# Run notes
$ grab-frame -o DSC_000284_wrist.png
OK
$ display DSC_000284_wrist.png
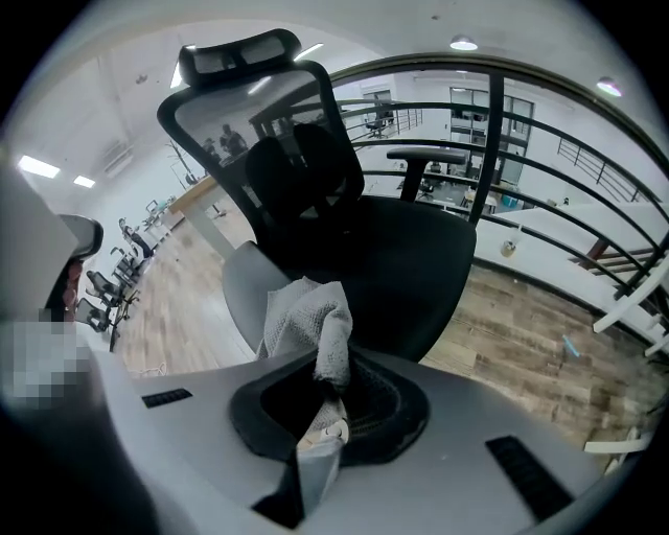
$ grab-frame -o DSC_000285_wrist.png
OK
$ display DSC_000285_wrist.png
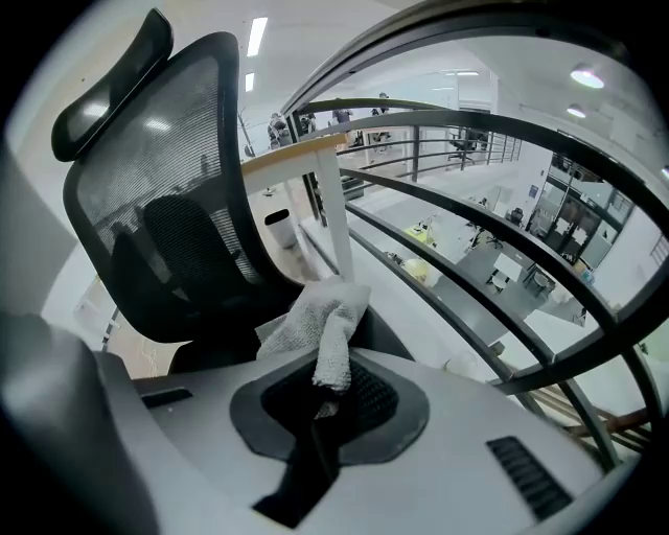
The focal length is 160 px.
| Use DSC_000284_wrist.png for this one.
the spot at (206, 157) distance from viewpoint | 26 cm. |
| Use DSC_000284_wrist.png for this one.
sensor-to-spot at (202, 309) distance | 118 cm. |
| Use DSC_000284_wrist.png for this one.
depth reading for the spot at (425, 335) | 27 cm. |
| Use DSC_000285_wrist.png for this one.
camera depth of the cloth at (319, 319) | 12 cm. |
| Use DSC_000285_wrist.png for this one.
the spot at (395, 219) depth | 150 cm. |
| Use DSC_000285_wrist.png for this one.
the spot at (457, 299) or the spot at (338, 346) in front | The spot at (338, 346). |
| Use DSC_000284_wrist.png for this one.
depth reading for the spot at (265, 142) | 33 cm. |
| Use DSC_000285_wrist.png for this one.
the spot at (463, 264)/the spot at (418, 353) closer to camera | The spot at (418, 353). |
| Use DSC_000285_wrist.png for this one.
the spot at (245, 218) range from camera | 21 cm. |
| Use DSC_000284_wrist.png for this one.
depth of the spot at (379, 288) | 35 cm. |
